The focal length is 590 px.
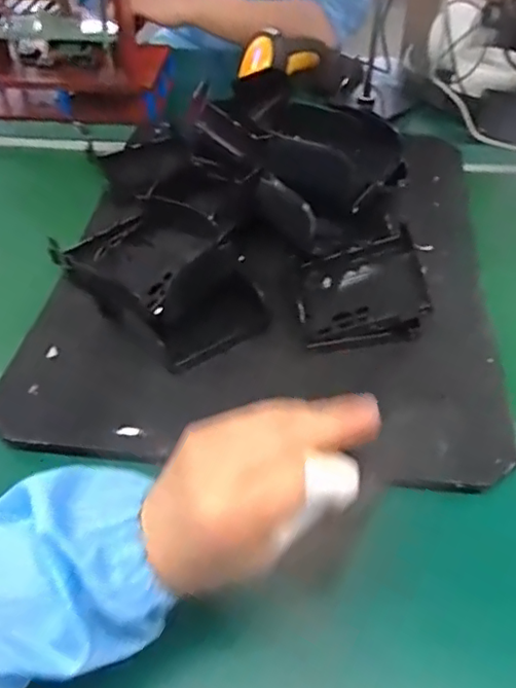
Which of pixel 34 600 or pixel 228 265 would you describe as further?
pixel 228 265

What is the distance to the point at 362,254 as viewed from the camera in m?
0.569

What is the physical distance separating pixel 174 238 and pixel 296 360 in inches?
6.53

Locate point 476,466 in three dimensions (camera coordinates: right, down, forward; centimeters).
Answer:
(16.5, 9.3, 43.5)

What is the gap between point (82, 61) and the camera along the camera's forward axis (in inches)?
34.19

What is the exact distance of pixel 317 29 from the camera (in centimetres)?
95.8

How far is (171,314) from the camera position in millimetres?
510

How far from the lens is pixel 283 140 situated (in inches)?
23.44

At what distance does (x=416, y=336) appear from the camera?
1.762 ft

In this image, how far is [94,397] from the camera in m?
0.499

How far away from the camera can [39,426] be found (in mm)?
469

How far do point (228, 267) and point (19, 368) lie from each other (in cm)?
20.5

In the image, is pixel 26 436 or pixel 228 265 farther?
pixel 228 265

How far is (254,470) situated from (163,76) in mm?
824

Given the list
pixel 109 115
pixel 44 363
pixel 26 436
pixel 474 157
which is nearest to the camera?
pixel 26 436

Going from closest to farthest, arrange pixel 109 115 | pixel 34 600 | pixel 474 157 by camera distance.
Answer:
pixel 34 600
pixel 474 157
pixel 109 115

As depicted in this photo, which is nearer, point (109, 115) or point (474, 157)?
point (474, 157)

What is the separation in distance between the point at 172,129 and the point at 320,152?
286mm

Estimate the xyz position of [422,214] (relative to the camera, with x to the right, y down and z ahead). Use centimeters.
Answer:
(19.2, -14.8, 69.2)

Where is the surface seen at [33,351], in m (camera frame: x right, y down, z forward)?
(-0.201, 0.007, 0.530)

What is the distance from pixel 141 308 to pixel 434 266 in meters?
0.303

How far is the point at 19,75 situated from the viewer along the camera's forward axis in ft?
2.827

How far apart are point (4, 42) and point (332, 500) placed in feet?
2.691
